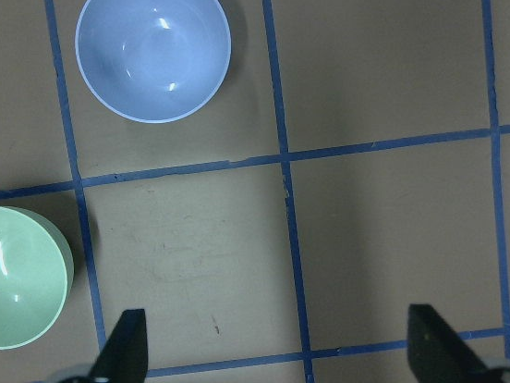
- How far to the side of the end effector does the green bowl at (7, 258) lie? Reply in plain English.
- Seen from the wrist camera, the green bowl is offset from the fingertips by 28.7 centimetres to the left.
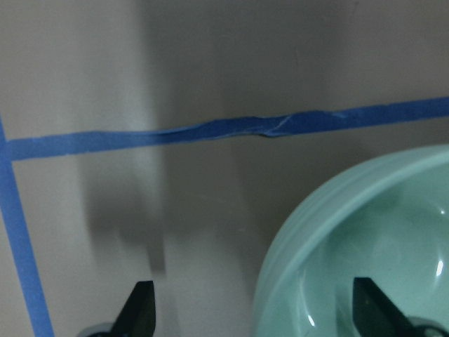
- How far to the side of the end effector does the green bowl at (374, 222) lie? Reply in plain English.
- Seen from the wrist camera, the green bowl is offset from the fingertips by 6.1 centimetres to the right.
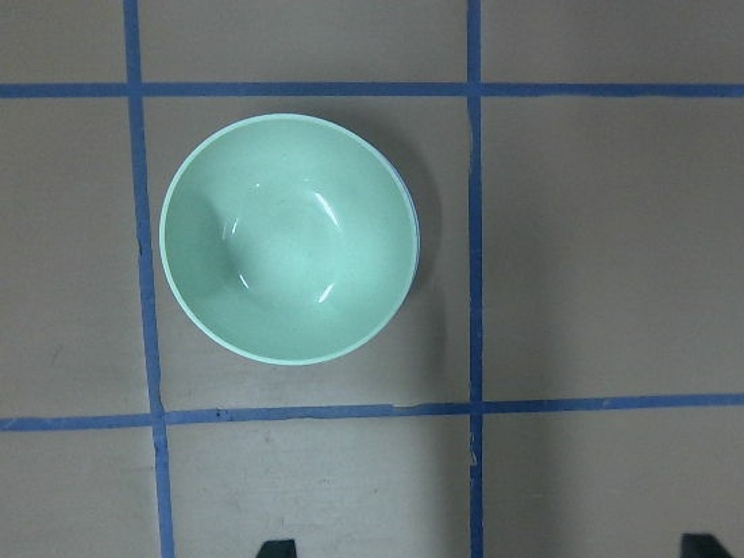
- How far to the side of the end effector does the green bowl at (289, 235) lie? Reply in plain English.
- Seen from the wrist camera, the green bowl is offset from the fingertips by 11.9 centimetres to the left.
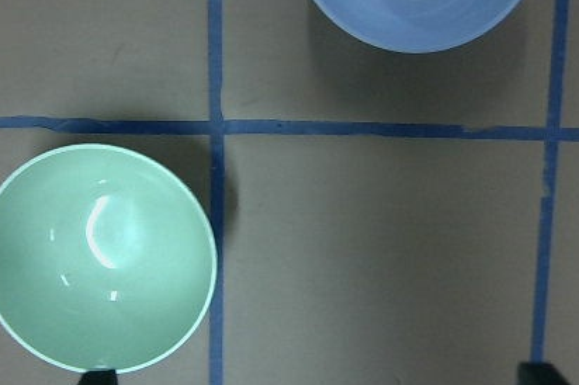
- How far to the side of the end effector does the green bowl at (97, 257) lie? Reply in plain English.
- Seen from the wrist camera, the green bowl is offset from the fingertips by 13.5 centimetres to the left.
